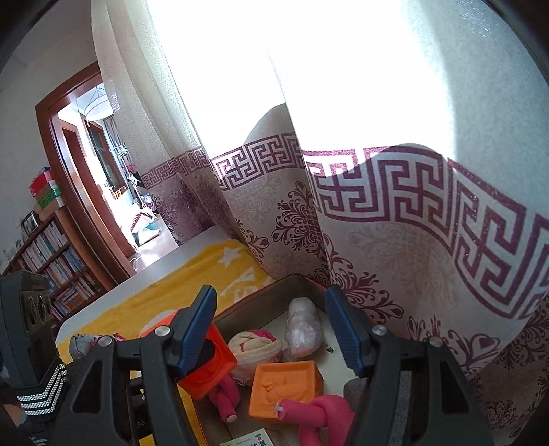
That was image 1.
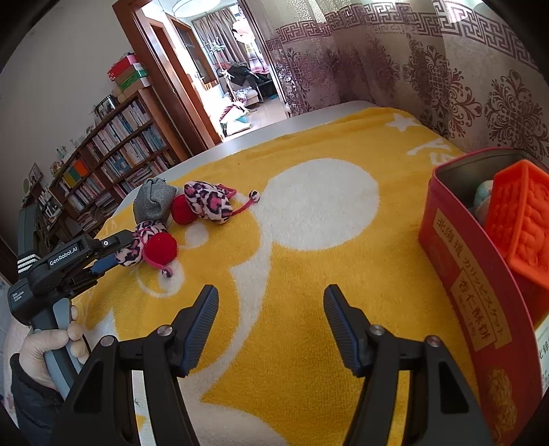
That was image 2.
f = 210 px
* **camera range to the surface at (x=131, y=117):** 46 inches
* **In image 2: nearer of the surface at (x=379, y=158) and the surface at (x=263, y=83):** the surface at (x=379, y=158)
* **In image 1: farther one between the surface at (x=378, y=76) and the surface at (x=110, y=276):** the surface at (x=110, y=276)
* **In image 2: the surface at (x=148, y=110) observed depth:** 45 inches
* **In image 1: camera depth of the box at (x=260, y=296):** 10 inches
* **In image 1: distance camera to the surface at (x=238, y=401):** 7 inches
